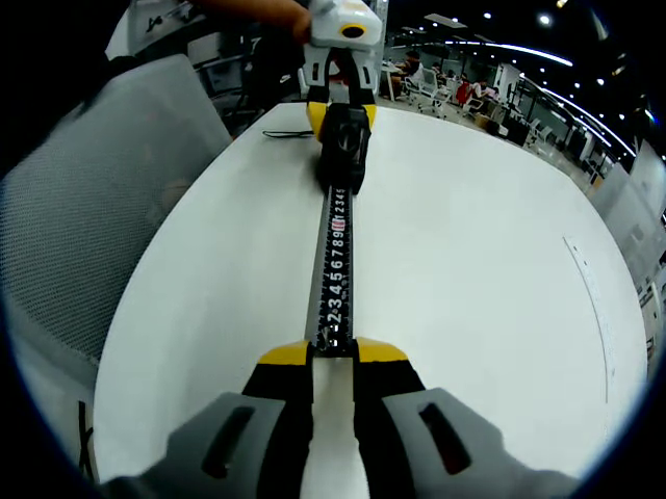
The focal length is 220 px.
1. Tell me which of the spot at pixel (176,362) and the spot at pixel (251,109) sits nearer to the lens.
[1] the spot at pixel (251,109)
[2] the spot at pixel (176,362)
2
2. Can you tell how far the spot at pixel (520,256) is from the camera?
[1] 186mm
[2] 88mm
1
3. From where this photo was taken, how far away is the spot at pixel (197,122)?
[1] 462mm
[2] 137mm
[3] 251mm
3
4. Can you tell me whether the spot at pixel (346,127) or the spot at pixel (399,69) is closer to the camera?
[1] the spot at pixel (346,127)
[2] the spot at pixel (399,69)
1
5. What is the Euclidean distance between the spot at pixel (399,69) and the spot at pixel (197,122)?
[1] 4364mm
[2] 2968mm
1
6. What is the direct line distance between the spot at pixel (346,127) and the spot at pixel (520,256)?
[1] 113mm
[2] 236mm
2
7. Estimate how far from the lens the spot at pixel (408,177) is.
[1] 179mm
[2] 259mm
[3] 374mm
2
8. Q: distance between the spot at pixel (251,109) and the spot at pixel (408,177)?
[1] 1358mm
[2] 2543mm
1
